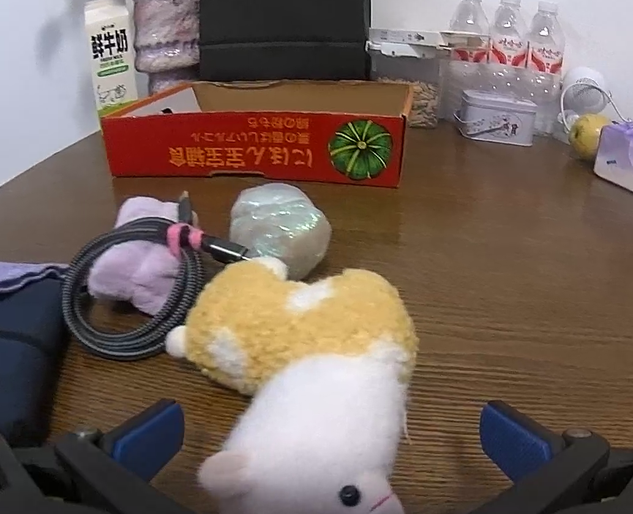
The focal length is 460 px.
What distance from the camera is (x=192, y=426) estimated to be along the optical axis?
187mm

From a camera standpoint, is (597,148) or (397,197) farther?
(597,148)

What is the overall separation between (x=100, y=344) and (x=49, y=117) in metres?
0.88

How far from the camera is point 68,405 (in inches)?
7.64

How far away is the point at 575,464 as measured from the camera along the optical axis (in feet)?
0.22

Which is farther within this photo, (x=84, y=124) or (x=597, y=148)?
(x=84, y=124)

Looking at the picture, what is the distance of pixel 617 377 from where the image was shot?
20.3 cm

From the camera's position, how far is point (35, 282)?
23.9 centimetres

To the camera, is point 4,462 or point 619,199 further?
point 619,199

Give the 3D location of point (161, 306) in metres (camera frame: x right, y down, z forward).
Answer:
(-0.088, 0.027, 0.246)

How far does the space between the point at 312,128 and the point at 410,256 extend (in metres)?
0.16

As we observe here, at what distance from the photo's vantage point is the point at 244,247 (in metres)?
0.25

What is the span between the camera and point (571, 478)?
0.209 ft

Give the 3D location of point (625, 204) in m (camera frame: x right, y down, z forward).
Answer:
(0.342, -0.066, 0.419)

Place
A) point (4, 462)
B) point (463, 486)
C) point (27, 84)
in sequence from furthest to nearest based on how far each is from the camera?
1. point (27, 84)
2. point (463, 486)
3. point (4, 462)

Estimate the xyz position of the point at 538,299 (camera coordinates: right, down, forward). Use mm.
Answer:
(143, 25, 267)

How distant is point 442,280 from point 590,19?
620 millimetres

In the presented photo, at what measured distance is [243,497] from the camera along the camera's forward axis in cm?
11.8

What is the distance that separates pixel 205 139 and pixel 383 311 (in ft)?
1.08

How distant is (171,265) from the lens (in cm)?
25.0

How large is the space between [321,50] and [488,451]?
0.60 metres

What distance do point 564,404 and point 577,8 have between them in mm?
683

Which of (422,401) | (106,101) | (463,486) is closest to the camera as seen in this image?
(463,486)
